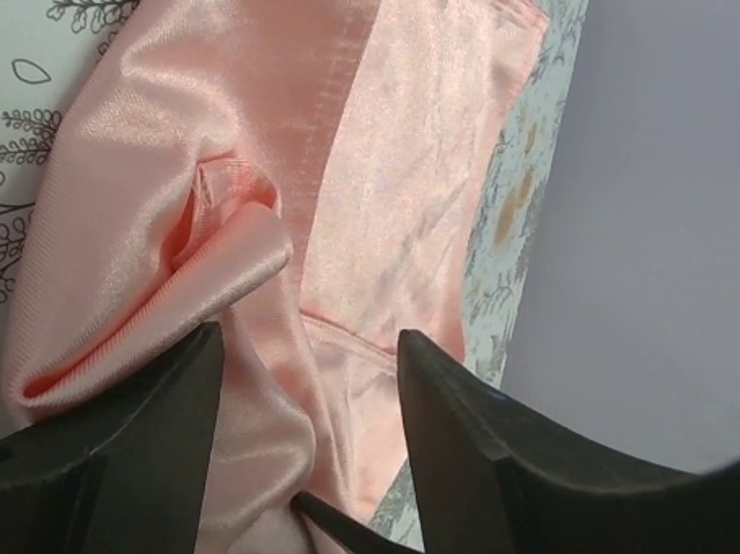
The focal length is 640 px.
more remote of the point at <238, 336> and the point at <489, 478> ... point at <238, 336>
camera range to the point at <678, 259> (cm) ... 53.4
depth at the point at <683, 325> (cm) ... 55.1
the point at <444, 170> camera range (cm) ... 27.7
the point at <465, 285> distance from lens (cm) ... 38.1
